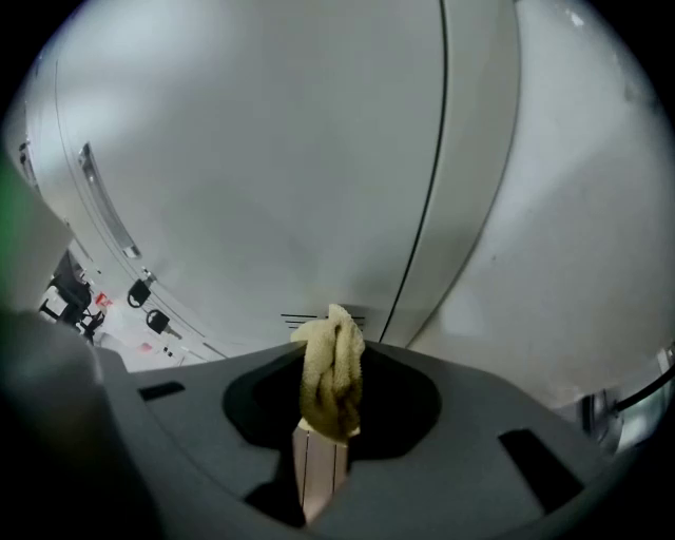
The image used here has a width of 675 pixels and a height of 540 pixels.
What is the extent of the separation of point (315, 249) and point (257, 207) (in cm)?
3.0

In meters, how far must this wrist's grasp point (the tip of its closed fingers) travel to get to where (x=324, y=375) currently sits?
0.03

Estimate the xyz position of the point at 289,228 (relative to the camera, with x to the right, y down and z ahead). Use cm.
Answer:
(-2.0, -1.6, 6.4)

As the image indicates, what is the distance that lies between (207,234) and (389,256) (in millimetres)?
91

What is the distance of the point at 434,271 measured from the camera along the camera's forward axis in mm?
76

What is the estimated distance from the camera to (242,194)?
5.4cm

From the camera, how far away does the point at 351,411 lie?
73 mm

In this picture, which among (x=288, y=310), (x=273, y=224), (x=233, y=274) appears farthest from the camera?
(x=288, y=310)

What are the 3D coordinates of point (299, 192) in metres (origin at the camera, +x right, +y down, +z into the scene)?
(-0.014, -0.027, 0.054)

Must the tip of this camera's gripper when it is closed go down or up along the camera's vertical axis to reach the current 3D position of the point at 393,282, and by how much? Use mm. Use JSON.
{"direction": "up", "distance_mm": 45}

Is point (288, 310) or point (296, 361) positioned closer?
point (296, 361)

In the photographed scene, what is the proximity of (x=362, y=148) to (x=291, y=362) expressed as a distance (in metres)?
0.09

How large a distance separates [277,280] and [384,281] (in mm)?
58

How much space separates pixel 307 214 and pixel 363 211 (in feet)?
0.07

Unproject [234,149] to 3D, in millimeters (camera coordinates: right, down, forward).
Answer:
(-36, -41, 42)

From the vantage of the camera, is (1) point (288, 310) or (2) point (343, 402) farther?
(1) point (288, 310)

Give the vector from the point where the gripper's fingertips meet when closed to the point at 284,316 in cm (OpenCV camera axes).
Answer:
(-3.2, -1.6, 0.5)

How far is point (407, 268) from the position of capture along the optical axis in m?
0.08

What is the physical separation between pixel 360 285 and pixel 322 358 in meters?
0.04

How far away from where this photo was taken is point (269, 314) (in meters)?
0.11

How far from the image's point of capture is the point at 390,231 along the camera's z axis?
6.3 cm

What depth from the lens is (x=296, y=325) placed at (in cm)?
11.9

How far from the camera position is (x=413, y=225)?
6.0cm

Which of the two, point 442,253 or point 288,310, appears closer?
point 442,253

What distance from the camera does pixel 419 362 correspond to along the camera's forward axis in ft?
0.20

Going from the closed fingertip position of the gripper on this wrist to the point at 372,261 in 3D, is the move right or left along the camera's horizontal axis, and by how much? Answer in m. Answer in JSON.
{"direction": "right", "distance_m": 0.023}

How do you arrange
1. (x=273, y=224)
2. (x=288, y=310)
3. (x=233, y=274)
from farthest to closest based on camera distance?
(x=288, y=310) > (x=233, y=274) > (x=273, y=224)
